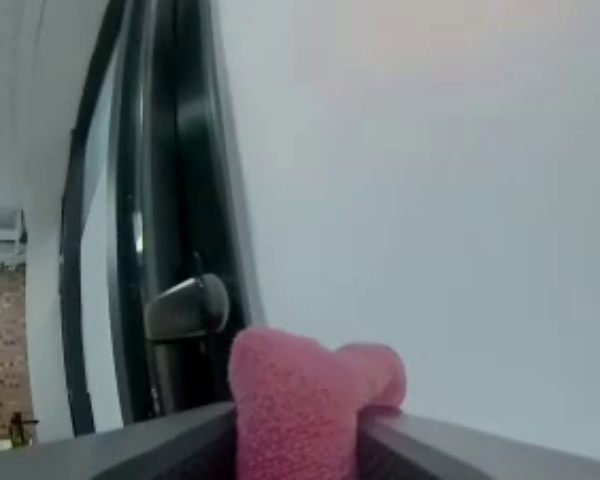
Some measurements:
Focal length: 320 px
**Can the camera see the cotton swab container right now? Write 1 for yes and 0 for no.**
0

**Determine whether the point at (524, 351) is positioned at a distance of less than 5 centimeters from the camera. Write 1 for yes and 0 for no.**
0

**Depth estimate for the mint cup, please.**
The camera can't see the mint cup from here.

